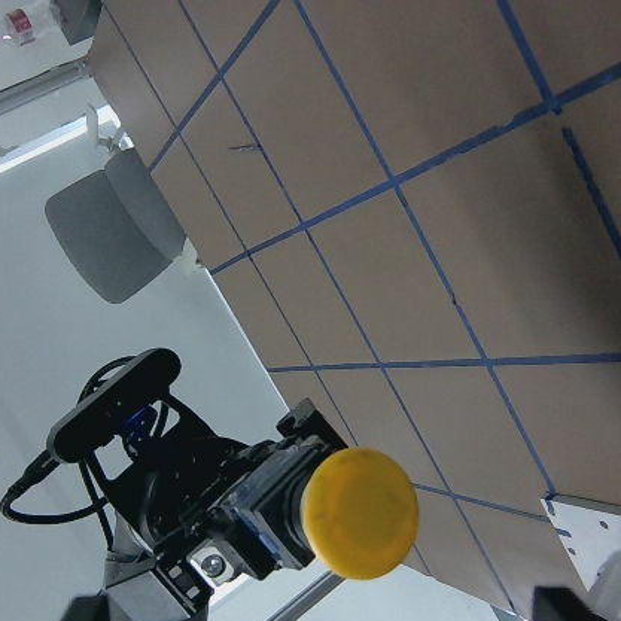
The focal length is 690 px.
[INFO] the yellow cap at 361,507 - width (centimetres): 3.8
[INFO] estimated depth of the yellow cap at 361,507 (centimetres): 21.8
